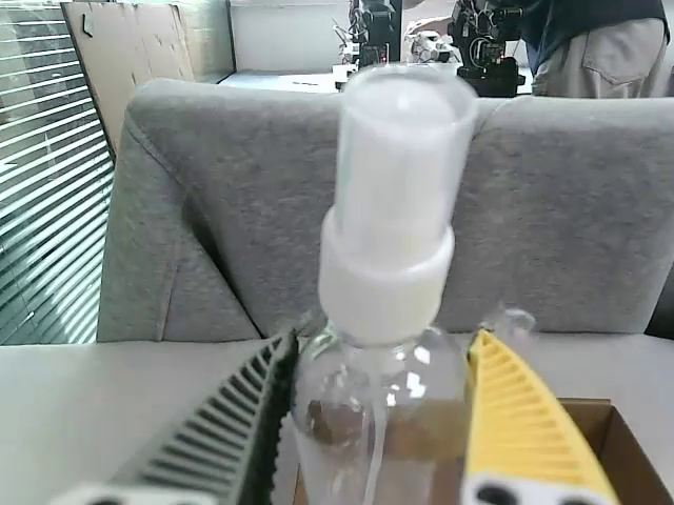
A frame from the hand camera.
the spot at pixel x=411, y=380 further from lens than the spot at pixel x=576, y=367
A: No
B: Yes
Answer: A
Which one is closer to the lens, the spot at pixel x=46, y=96 or the spot at pixel x=347, y=364, in this image?
A: the spot at pixel x=347, y=364
B: the spot at pixel x=46, y=96
Answer: A
Which one is more in the foreground, the spot at pixel x=192, y=89 or the spot at pixel x=622, y=265?
A: the spot at pixel x=192, y=89
B: the spot at pixel x=622, y=265
Answer: A
What's the z-distance of the spot at pixel x=474, y=221 from the camera?
A: 32.1 centimeters
B: 53.1 centimeters
Answer: A
If I drew a straight line from the spot at pixel x=411, y=380 to the spot at pixel x=622, y=265, how long would it be?
A: 29.3 centimeters
B: 4.4 centimeters
C: 15.6 centimeters
D: 8.3 centimeters
Answer: A
Judging from the image, how far is the spot at pixel x=192, y=89 from the spot at pixel x=46, y=96?
A: 14.6 centimeters
B: 6.8 centimeters
C: 67.5 centimeters
D: 31.4 centimeters
Answer: C
